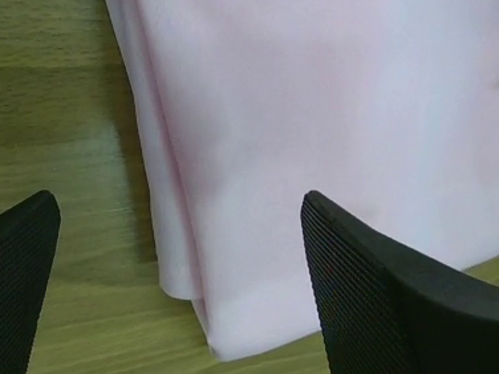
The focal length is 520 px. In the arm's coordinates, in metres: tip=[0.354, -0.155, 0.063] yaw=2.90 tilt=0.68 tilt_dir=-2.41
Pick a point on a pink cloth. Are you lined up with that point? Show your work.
Pink cloth: at (364, 12)
Where the gripper would land if lowered straight down: (127, 151)
Gap right in the image ~ 0.079 m
Gap up in the image ~ 0.048 m
Image right, in the arm's axes = (cos(yaw), sin(yaw)) = (cos(2.90), sin(2.90)) = (-0.971, 0.239)
Image up, in the arm's axes = (-sin(yaw), cos(yaw)) = (-0.239, -0.971)
Move = gap right * image right + gap up * image up = 0.079 * (-0.971, 0.239) + 0.048 * (-0.239, -0.971) = (-0.088, -0.028) m
Goal = tip + move = (0.354, -0.155) + (-0.088, -0.028) = (0.266, -0.183) m
Length of the move = sqrt((-0.088)**2 + (-0.028)**2) = 0.092 m
Lined up (within 0.02 m)? 0.092 >= 0.02, so no
